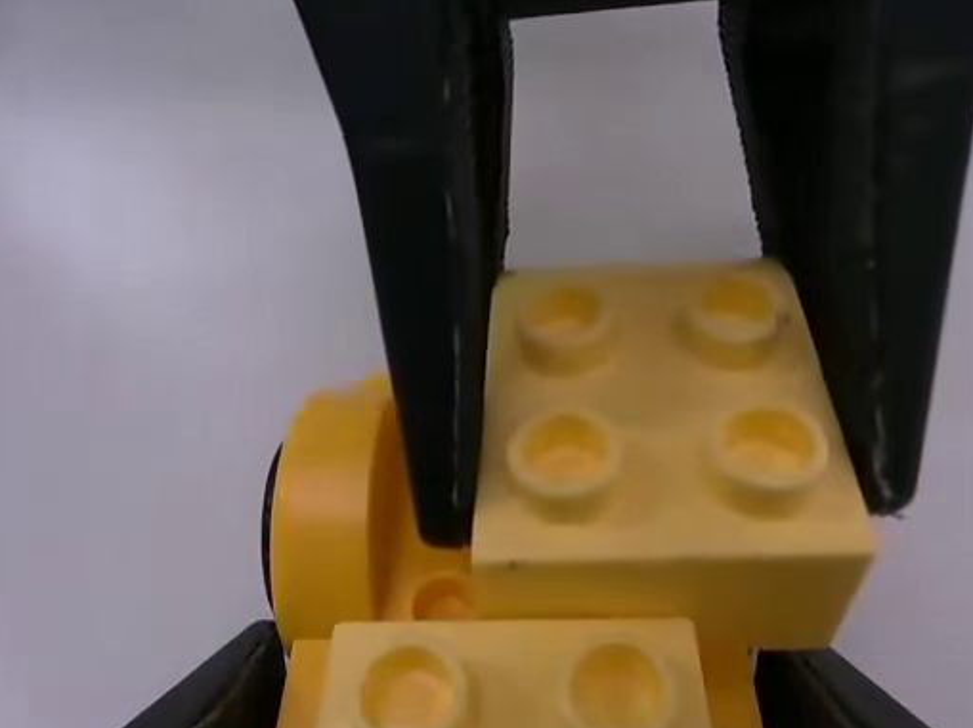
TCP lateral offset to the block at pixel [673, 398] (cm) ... right: 1.4
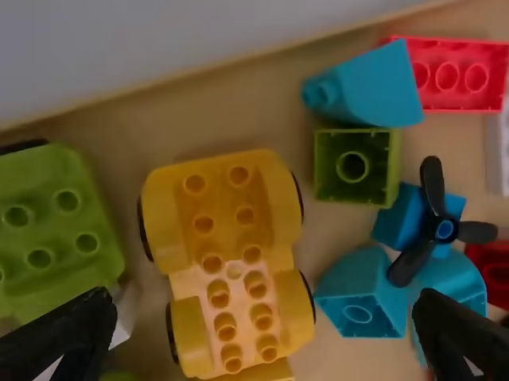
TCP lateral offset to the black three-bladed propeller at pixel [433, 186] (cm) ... right: 7.7
